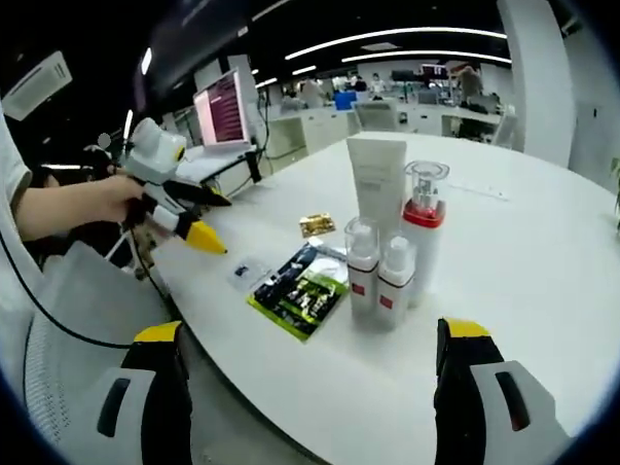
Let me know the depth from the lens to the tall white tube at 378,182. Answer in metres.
about 0.20 m
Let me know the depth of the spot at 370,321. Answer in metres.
about 0.24 m
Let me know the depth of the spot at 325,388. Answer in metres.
about 0.18 m
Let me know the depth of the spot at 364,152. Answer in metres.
about 0.19 m
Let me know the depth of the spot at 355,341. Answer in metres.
about 0.22 m
